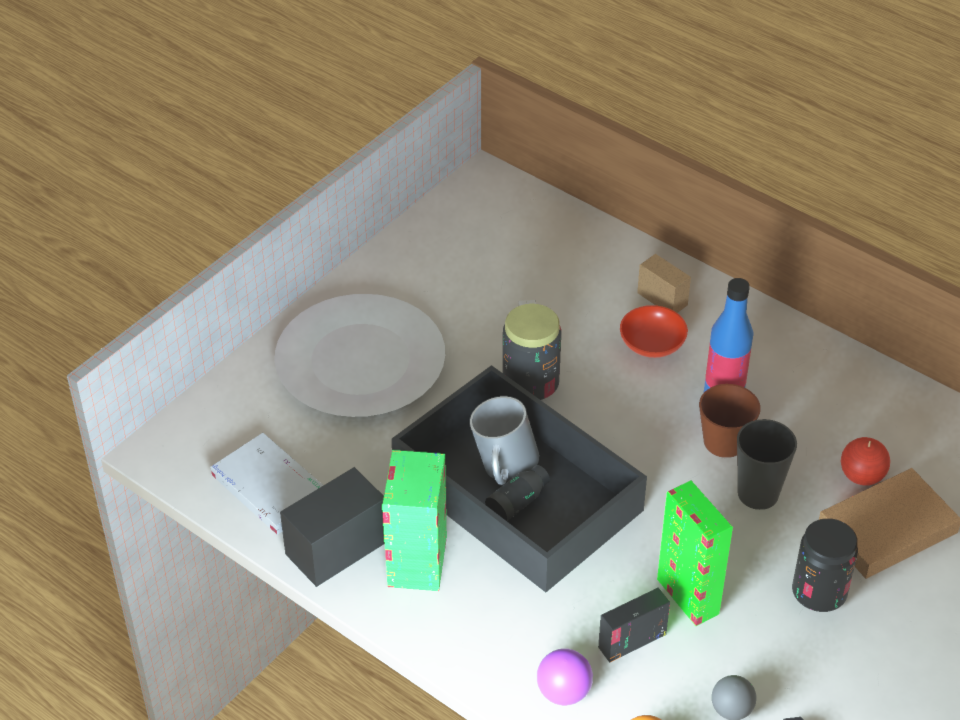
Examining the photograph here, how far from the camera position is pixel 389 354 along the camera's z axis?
9.163ft

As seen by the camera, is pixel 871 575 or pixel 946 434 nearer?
pixel 871 575

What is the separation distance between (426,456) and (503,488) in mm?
177

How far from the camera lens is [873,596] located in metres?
2.485

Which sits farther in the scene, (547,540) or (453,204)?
(453,204)

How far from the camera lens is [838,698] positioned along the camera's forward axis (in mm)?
2373

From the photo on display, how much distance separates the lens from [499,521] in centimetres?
247.9

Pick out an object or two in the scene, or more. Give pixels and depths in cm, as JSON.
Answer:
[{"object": "bottle", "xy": [731, 339], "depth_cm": 261.1}]

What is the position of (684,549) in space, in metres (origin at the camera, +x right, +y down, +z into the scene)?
(0.265, 0.245, 2.389)

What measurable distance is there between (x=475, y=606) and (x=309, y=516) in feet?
0.830

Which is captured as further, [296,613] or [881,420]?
[296,613]

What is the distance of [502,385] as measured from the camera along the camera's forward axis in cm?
267.2

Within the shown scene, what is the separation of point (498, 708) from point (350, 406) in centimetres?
55.5

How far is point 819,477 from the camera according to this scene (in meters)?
2.629

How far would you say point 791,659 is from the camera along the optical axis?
2415mm

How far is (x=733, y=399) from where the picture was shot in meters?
2.662

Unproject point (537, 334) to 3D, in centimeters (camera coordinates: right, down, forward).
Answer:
(8.3, -3.7, 264.6)

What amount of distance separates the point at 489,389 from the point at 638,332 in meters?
0.275
